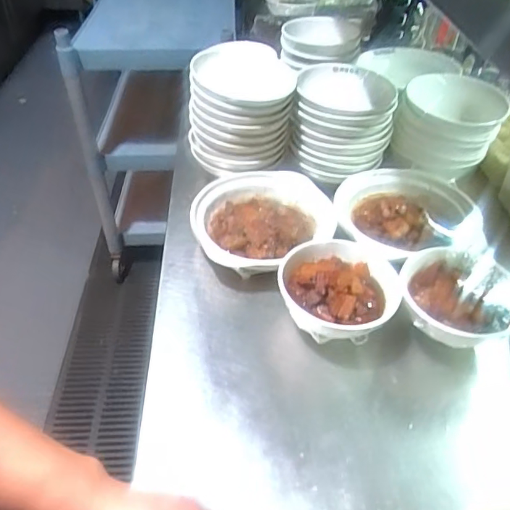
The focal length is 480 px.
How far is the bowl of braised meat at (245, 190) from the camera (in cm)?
88.8
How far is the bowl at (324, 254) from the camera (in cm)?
74.8
